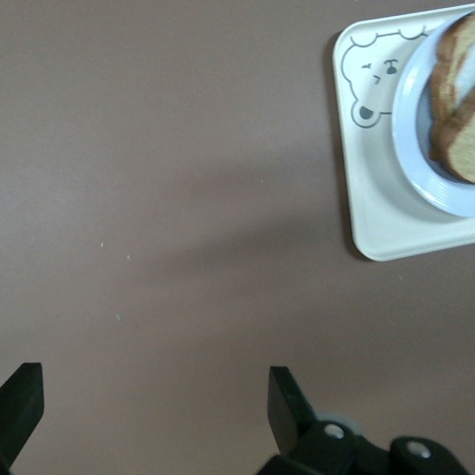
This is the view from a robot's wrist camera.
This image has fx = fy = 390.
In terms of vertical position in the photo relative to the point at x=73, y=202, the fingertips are further down.
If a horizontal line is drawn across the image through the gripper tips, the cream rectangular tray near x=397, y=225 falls above it.
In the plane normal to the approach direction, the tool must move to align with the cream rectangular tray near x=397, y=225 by 268 millimetres to the right and 57 millimetres up.
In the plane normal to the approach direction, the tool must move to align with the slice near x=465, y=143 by 309 millimetres to the right and 144 millimetres up.
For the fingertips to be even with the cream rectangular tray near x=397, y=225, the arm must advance 297 millimetres.
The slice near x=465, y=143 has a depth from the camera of 400 millimetres.
